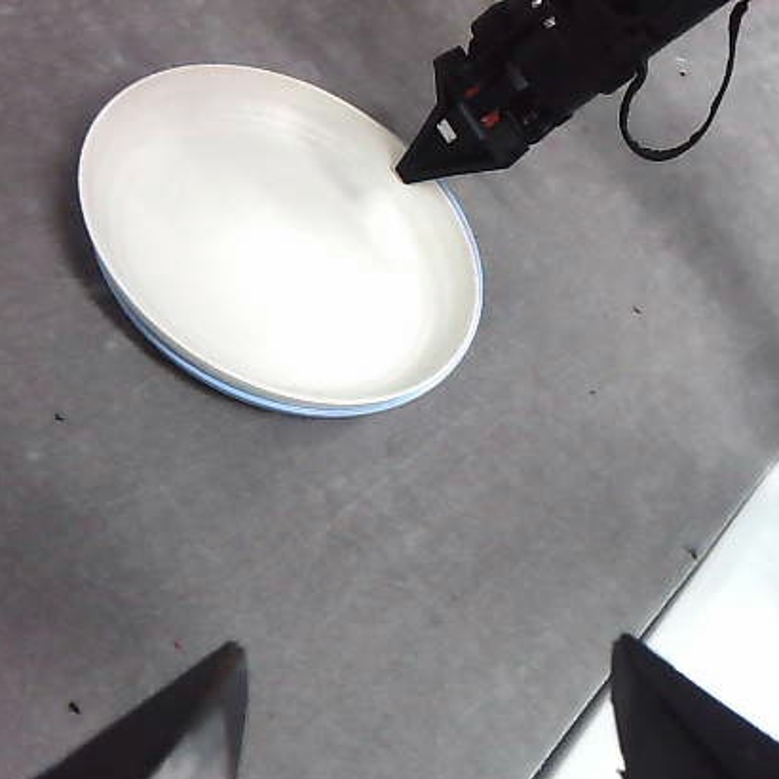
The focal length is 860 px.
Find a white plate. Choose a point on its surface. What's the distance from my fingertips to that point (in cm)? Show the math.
Where the fingertips would meet: pixel (439, 664), depth ≈ 12.3 cm
White plate: pixel (310, 284), depth ≈ 45.1 cm
Ahead = object depth − fingertip depth = 45.1 − 12.3 = 32.8 cm
Right of the fingertips ≈ -6.5 cm
Down from the fingertips ≈ -12.0 cm
Straight-line distance = √(ahead² + right² + down²) = √(32.8² + (-6.5)² + (-12.0)²) = 35.5 cm
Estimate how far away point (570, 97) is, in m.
0.440
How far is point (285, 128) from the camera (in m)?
0.486
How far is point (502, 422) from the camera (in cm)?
47.0
